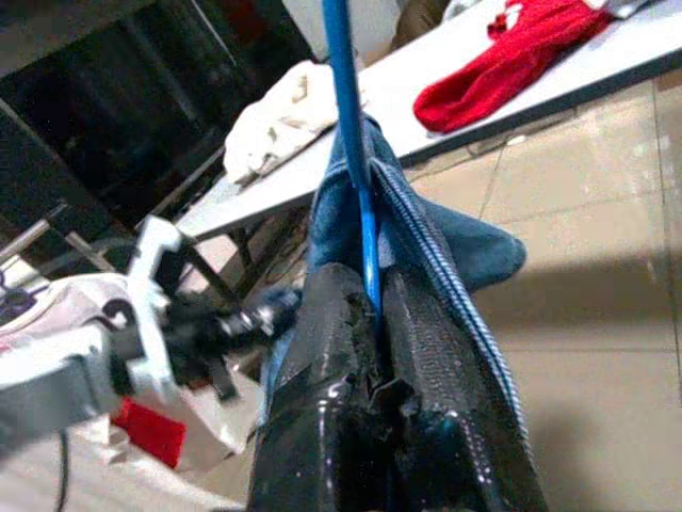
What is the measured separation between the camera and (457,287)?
0.261ft

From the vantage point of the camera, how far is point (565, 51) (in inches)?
17.96

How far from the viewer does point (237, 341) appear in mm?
300

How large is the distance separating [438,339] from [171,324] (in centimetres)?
25.9

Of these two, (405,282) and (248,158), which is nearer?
(405,282)

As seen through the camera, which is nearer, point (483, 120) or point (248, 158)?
point (483, 120)

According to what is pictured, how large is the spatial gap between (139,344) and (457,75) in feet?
1.333

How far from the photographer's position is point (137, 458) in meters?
0.776

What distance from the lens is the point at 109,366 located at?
287 millimetres

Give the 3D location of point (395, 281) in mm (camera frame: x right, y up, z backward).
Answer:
(10, -6, -86)

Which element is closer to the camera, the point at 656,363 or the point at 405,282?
the point at 405,282

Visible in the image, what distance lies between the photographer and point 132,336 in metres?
0.289

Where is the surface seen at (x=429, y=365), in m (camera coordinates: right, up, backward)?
(0.012, -0.016, -0.061)

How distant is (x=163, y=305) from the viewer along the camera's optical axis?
0.286 metres

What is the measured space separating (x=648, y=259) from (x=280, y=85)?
3.016ft

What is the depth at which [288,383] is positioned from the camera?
0.204ft

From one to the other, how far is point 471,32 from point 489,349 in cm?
87.4
